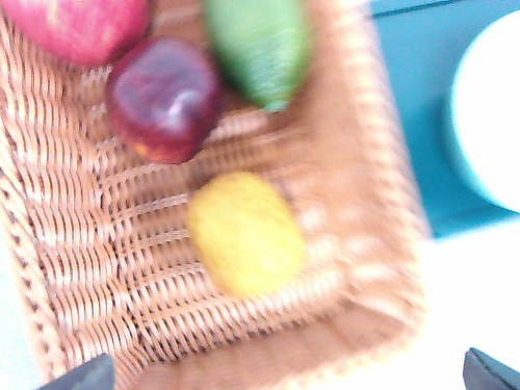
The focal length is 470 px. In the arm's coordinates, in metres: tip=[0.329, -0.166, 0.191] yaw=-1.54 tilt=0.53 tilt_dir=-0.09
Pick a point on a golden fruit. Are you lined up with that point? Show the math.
Golden fruit: pixel (247, 234)
Spot straight below the gripper: (276, 346)
Offset right in the image ~ -0.015 m
Offset up in the image ~ 0.057 m
Image right, in the arm's axes = (cos(yaw), sin(yaw)) = (cos(-1.54), sin(-1.54)) = (0.031, -1.000)
Image up, in the arm's axes = (-sin(yaw), cos(yaw)) = (1.000, 0.031)
Move = offset right * image right + offset up * image up = -0.015 * (0.031, -1.000) + 0.057 * (1.000, 0.031) = (0.057, 0.017) m
Target = tip + move = (0.329, -0.166) + (0.057, 0.017) = (0.386, -0.149) m
Length of the move = sqrt(0.057**2 + 0.017**2) = 0.059 m
Lined up (within 0.02 m)? 0.059 >= 0.02, so no
